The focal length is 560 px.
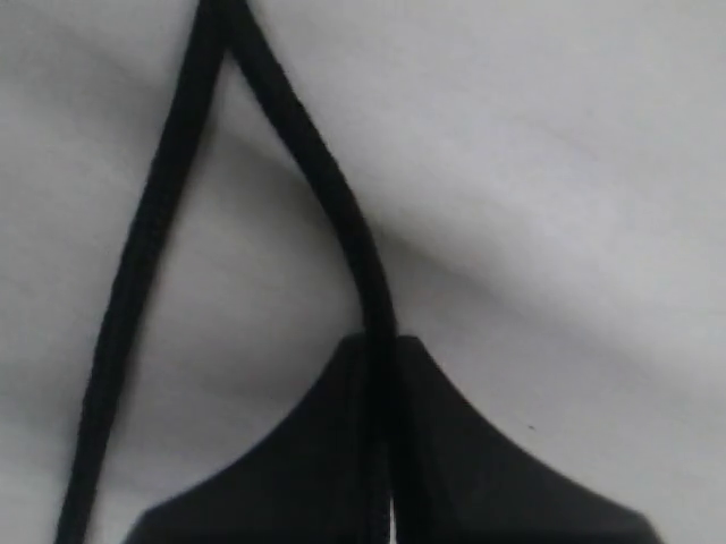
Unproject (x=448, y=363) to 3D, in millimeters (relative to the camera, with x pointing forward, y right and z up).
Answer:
(135, 21, -28)

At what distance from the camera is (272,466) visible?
0.067m

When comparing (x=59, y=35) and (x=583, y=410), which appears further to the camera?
(x=583, y=410)

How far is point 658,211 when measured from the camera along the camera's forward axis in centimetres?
13.2

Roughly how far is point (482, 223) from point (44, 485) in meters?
0.116

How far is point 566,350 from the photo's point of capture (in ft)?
0.457

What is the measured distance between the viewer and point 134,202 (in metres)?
0.112

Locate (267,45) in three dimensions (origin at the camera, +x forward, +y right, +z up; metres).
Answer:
(0.106, -0.018, 0.038)

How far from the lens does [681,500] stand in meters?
0.161

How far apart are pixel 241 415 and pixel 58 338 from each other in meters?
0.043

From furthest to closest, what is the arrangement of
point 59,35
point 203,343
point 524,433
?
1. point 524,433
2. point 203,343
3. point 59,35

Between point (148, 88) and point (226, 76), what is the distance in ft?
0.048

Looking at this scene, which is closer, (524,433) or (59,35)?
(59,35)

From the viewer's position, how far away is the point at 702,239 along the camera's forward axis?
0.446 ft

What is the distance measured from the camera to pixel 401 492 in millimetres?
95

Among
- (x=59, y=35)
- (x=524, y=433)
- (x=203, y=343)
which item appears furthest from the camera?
(x=524, y=433)

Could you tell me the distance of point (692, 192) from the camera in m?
0.132

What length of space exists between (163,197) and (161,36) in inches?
1.18

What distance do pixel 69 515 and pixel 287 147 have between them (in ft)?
0.327

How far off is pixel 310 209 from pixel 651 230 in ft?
0.265

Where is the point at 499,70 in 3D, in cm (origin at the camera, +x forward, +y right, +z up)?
(11.6, 2.8, 3.7)

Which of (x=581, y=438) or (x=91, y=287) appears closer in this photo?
(x=91, y=287)

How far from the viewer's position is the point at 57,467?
0.420 ft
